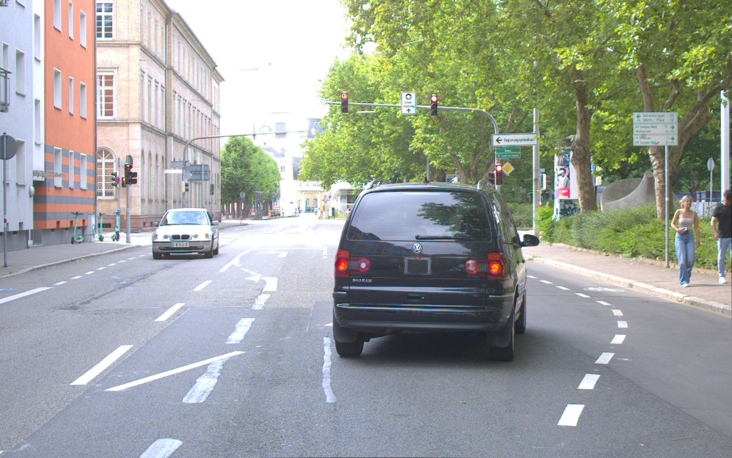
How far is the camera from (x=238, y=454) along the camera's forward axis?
8070 mm

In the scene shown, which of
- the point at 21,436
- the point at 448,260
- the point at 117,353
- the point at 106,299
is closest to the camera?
the point at 21,436

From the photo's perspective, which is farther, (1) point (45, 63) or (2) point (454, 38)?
(2) point (454, 38)

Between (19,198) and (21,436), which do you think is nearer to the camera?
(21,436)

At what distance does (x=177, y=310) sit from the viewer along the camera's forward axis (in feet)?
60.6

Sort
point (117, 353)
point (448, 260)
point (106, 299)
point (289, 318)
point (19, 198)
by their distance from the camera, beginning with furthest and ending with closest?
point (19, 198), point (106, 299), point (289, 318), point (117, 353), point (448, 260)

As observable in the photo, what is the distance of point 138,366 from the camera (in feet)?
40.1

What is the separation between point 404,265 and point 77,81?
37344mm

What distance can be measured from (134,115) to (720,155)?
109ft

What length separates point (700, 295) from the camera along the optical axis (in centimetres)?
2212

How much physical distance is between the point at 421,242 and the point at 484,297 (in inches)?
29.5

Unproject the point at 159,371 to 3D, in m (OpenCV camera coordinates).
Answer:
(-1.87, 1.34, 11.96)

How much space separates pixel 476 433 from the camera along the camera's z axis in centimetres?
884

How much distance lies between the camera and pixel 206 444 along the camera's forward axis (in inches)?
330

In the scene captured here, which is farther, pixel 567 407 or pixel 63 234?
pixel 63 234

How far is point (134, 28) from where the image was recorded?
70247mm

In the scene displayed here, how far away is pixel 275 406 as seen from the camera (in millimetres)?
9917

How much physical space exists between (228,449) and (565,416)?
2696mm

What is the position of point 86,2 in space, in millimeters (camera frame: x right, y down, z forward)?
(-10383, -8272, 49003)

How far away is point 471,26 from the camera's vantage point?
162 ft

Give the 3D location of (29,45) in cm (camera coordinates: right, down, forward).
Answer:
(-1017, -541, 3980)

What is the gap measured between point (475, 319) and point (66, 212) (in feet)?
116

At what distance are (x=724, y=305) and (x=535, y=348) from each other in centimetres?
696
